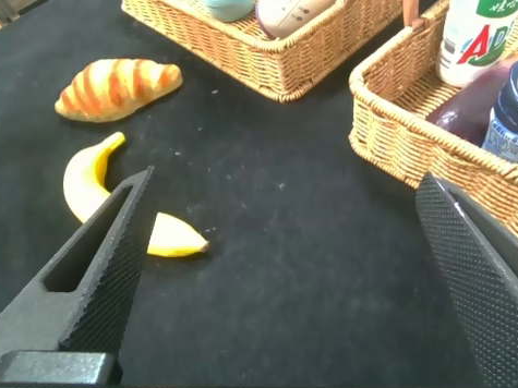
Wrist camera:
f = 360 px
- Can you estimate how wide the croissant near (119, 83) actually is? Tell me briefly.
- Looks like 6.8 centimeters.
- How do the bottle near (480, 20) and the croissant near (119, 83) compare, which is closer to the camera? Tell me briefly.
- The bottle is in front.
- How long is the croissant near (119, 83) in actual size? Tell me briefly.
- 12.7 centimeters, roughly.
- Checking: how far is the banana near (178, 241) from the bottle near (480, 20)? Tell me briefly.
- Estimated: 29.0 centimeters.
